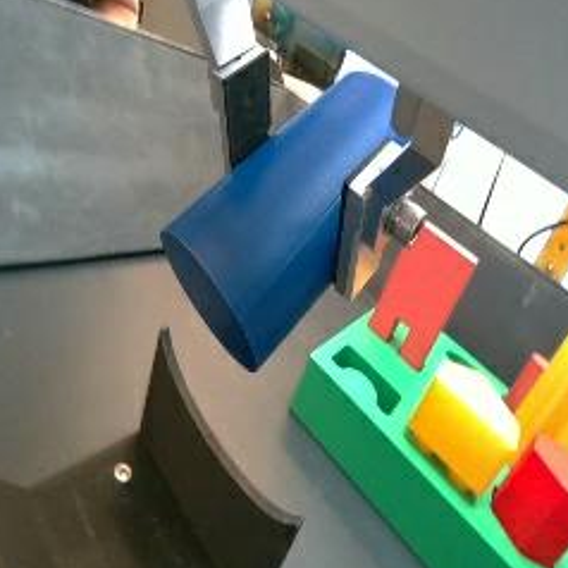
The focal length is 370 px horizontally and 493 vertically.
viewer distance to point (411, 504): 28.8 centimeters
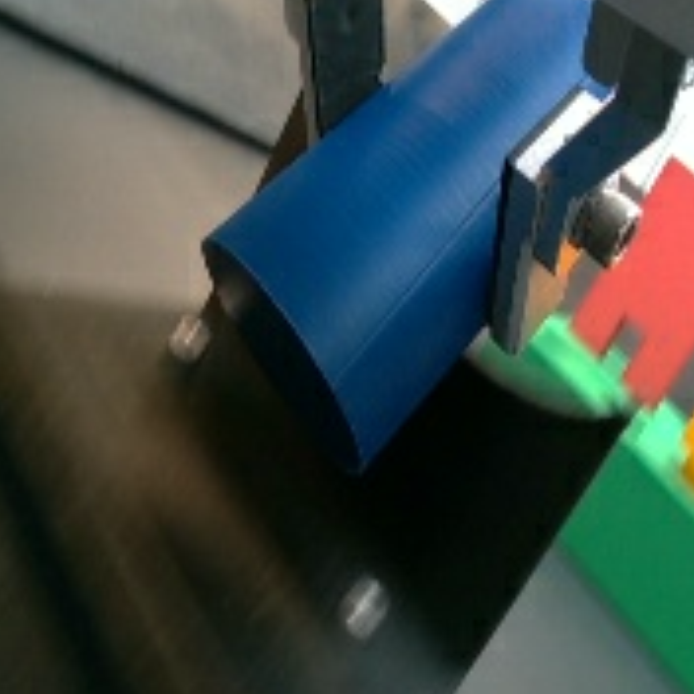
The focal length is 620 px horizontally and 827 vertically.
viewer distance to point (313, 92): 13.8 centimeters
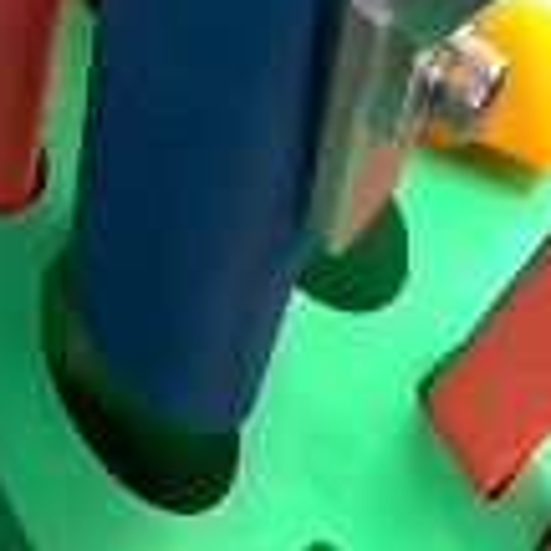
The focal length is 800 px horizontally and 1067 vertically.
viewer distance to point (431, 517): 19.2 centimeters
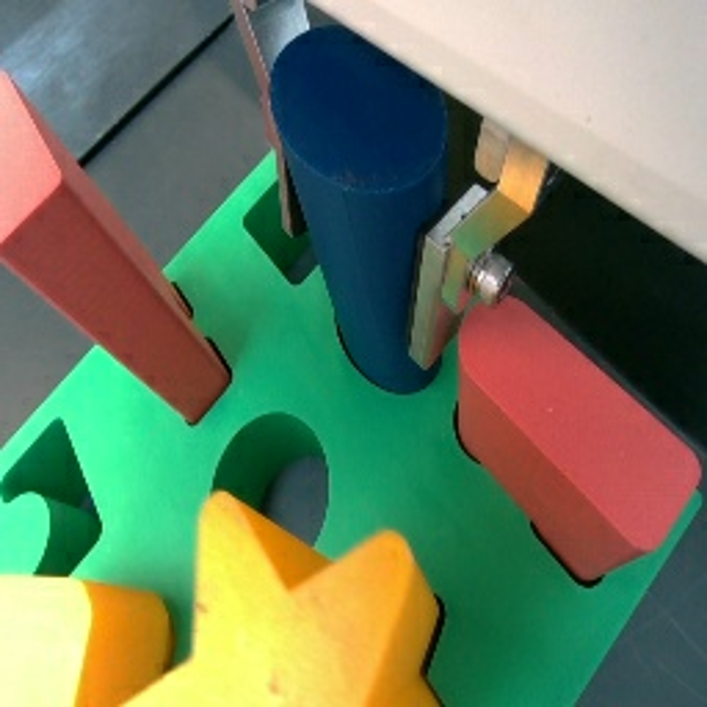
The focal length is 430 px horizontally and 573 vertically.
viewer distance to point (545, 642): 14.0 centimeters
